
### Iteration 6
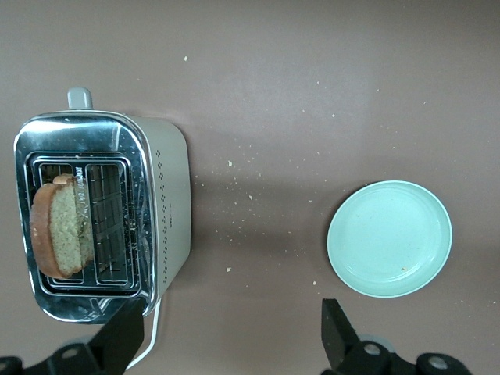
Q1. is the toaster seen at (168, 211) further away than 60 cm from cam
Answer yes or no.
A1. no

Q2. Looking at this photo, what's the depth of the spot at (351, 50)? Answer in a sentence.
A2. I'd estimate 45.8 cm.

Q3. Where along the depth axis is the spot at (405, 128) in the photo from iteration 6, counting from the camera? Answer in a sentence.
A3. The depth is 47.5 cm.

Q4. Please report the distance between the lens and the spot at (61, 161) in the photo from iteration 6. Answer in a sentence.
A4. I'd say 32.3 cm.


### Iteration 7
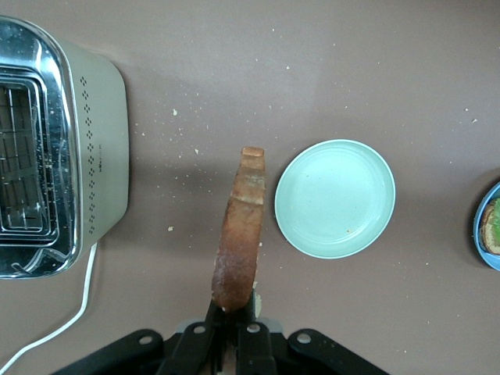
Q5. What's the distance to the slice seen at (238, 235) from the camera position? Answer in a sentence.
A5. That's 14.0 cm.

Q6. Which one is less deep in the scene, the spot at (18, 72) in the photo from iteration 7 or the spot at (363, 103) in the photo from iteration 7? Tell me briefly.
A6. Closer: the spot at (18, 72) in the photo from iteration 7

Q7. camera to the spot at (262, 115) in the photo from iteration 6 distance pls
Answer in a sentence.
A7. The spot at (262, 115) in the photo from iteration 6 sits about 48.2 cm away.


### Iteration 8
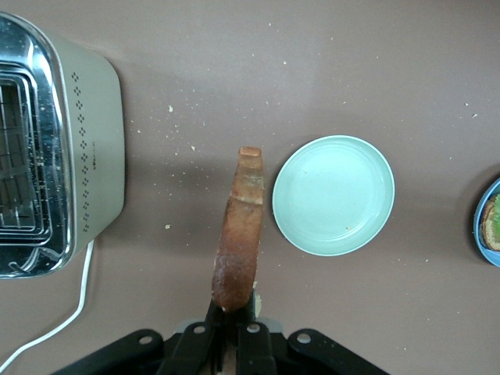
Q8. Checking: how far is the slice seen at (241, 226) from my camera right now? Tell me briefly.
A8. 14.2 cm.

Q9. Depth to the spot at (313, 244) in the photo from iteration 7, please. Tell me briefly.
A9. 51.3 cm from the camera.

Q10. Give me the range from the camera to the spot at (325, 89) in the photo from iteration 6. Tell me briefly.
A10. Estimated at 47.0 cm.

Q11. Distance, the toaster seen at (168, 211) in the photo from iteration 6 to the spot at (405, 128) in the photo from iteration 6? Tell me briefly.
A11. approx 38.0 cm

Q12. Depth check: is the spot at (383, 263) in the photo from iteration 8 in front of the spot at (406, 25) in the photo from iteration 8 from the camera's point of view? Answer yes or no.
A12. no

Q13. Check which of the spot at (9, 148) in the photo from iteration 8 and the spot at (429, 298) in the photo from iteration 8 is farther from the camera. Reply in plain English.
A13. The spot at (429, 298) in the photo from iteration 8, by depth.

